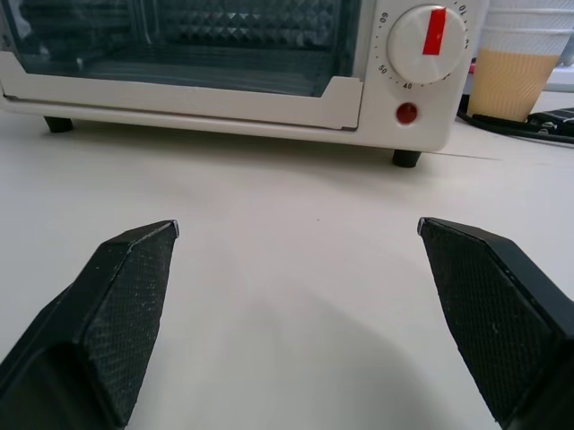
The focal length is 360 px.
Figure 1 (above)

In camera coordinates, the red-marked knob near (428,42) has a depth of 0.202 m.
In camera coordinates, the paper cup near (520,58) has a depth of 0.339 m.
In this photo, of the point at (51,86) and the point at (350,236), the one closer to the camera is the point at (350,236).
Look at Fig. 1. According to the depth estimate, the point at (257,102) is 0.234 m from the camera.
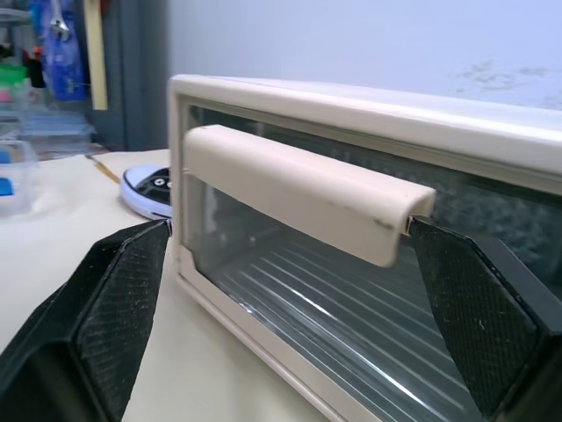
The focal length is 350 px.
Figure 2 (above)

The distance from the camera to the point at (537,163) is 0.110 m.
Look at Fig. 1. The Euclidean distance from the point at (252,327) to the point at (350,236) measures 0.079 m.
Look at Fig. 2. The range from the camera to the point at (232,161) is 0.162 m.
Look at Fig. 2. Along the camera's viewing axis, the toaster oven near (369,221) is 0.110 m out.
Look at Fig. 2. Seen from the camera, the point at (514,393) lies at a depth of 0.060 m.
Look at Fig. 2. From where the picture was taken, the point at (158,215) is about 0.461 m away.
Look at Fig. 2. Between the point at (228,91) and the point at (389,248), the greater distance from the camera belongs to the point at (228,91).
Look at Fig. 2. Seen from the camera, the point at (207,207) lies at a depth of 0.280 m.
